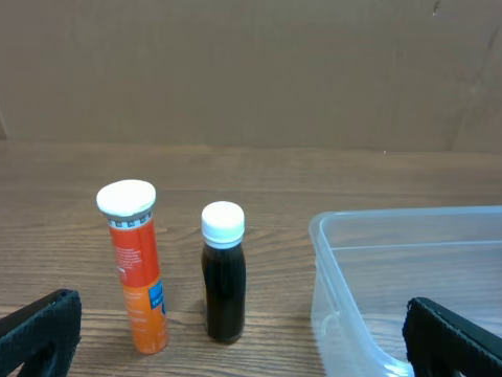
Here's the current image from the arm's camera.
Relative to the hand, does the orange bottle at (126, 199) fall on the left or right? left
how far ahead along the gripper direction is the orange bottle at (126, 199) about 4.1 in
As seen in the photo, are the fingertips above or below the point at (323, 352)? above
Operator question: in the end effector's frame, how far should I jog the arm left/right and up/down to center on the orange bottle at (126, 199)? left 2.7 in, down 0.8 in
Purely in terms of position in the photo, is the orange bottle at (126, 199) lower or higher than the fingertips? higher
